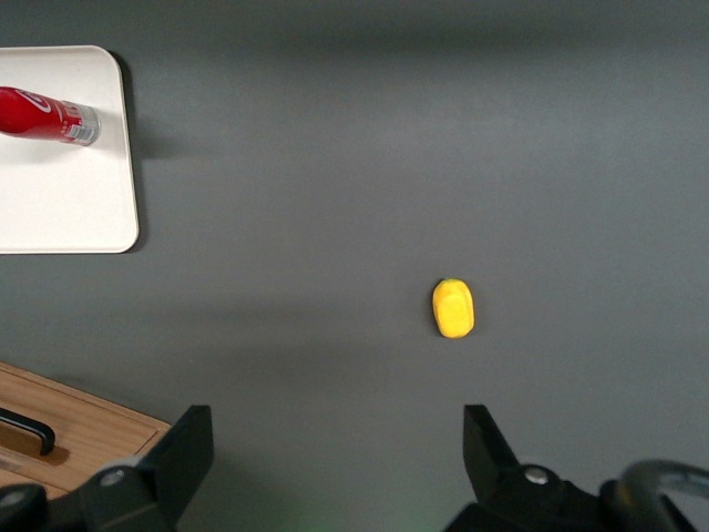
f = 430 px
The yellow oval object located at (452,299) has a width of 51 mm.
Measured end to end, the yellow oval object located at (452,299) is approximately 76 mm.
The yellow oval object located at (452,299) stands 44 mm high.
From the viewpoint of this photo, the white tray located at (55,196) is 582 mm away.
